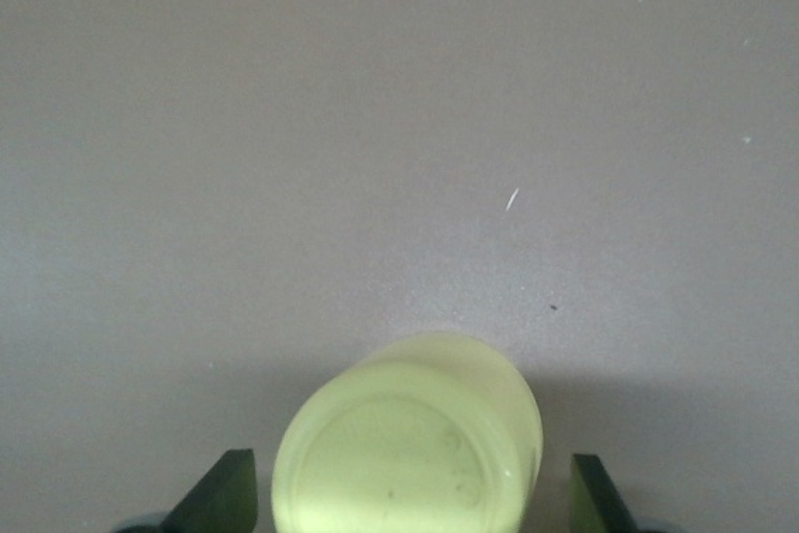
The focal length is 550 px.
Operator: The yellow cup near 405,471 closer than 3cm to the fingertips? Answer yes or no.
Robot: no
